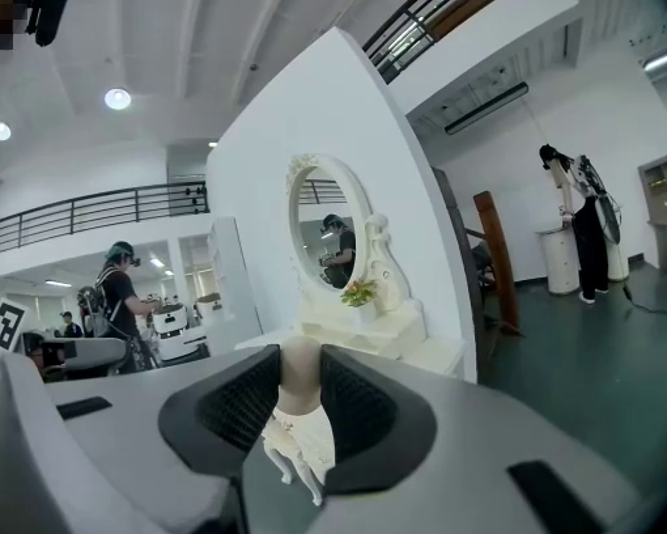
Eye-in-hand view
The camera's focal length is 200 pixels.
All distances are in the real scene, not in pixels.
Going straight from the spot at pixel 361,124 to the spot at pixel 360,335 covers 70.9 cm.
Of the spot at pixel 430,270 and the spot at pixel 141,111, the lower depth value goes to the spot at pixel 430,270.
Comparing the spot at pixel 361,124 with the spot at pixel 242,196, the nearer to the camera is the spot at pixel 361,124.
